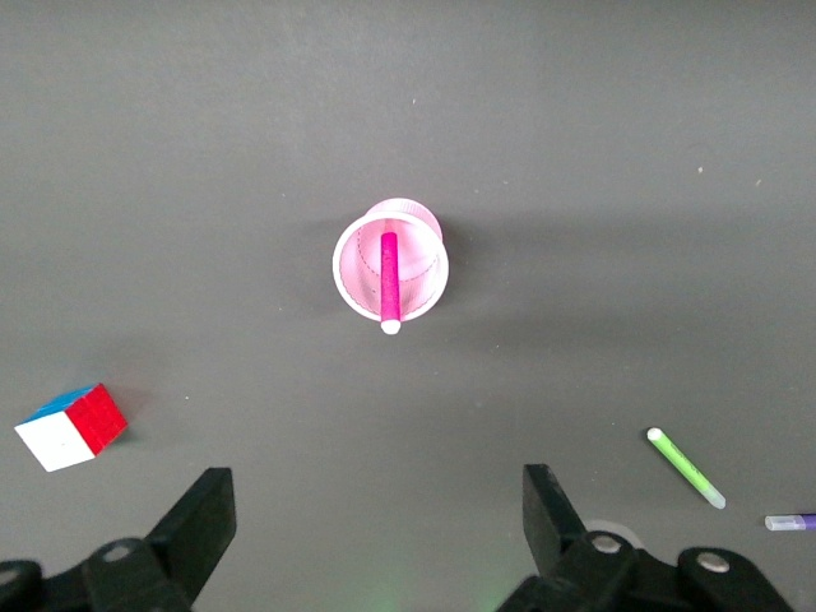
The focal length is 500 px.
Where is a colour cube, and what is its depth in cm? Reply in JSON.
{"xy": [72, 427], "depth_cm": 49.9}
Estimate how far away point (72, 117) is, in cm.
45.0
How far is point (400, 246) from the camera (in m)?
0.473
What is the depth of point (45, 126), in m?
0.454
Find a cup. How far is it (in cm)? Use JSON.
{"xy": [421, 268], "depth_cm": 48.0}
